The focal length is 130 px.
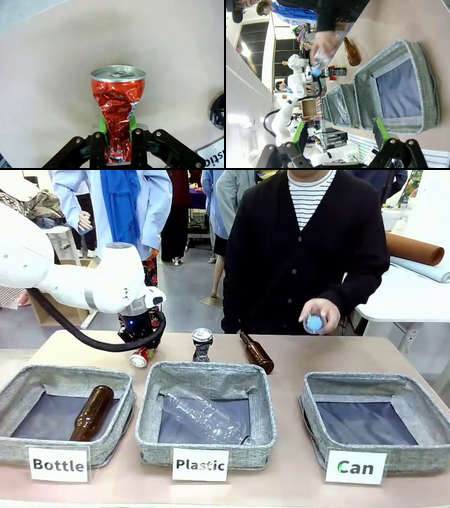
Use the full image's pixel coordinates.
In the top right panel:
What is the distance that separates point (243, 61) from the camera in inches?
98.05

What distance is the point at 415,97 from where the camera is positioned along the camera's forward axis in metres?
0.306

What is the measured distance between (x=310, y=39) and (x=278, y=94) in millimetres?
4023

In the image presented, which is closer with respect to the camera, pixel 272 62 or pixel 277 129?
pixel 277 129

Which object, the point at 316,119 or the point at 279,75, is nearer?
the point at 316,119

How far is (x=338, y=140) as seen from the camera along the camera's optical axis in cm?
258.1

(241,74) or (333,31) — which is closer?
(333,31)

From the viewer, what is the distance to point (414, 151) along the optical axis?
77mm

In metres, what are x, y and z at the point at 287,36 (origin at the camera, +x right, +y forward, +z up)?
(-2.299, 5.145, 2.244)

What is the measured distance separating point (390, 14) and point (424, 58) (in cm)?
22.1

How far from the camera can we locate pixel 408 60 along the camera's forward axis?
31.8 cm

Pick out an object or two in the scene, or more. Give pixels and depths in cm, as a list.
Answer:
- dark grey can [337, 72]: 76.4 cm

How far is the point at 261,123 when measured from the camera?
3.503 m

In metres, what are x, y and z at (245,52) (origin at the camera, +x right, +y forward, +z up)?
(-2.308, 2.460, 0.851)

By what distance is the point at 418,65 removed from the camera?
0.756 feet

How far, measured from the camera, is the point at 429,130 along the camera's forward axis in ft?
0.862

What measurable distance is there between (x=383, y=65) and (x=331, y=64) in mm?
707

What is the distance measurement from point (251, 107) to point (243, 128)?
2.811 feet
